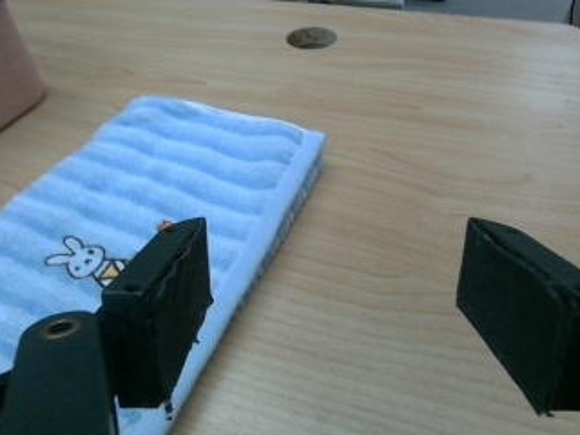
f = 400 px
- camera depth of the point at (29, 120): 30.9 cm
- the point at (303, 62) depth estimate: 34.6 cm
- the point at (17, 62) depth value: 29.5 cm
- range to the point at (238, 69): 34.4 cm
- the point at (136, 138) distance from lens: 25.3 cm
- farther of the point at (512, 58) and the point at (318, 189): the point at (512, 58)
